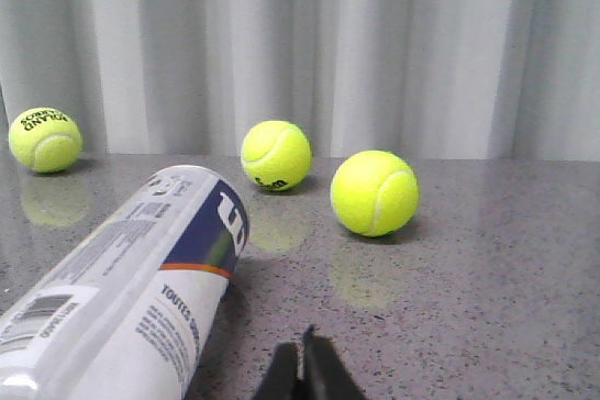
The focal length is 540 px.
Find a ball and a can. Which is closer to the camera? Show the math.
Ball: at (375, 195), depth ≈ 38.7 cm
Can: at (64, 396), depth ≈ 15.3 cm
Comparison: 15.3 < 38.7
Closer: can
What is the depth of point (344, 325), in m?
0.306
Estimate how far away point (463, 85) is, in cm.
62.0
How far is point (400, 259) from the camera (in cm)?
38.8
